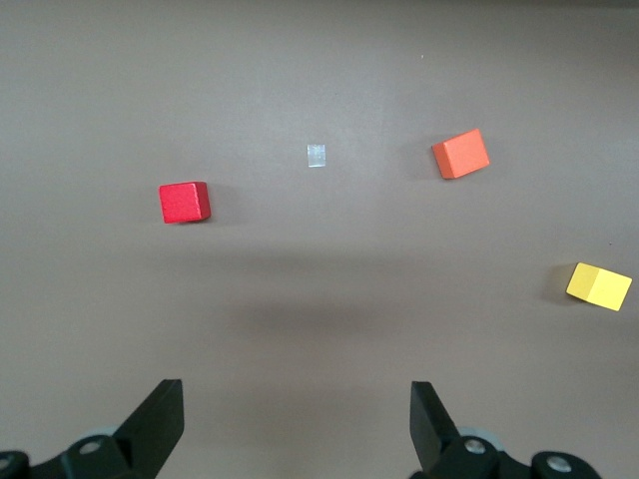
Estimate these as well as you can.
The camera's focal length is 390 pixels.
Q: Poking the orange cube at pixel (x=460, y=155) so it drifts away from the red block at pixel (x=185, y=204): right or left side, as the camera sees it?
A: left
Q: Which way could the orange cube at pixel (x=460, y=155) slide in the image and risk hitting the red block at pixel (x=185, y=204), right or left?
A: left
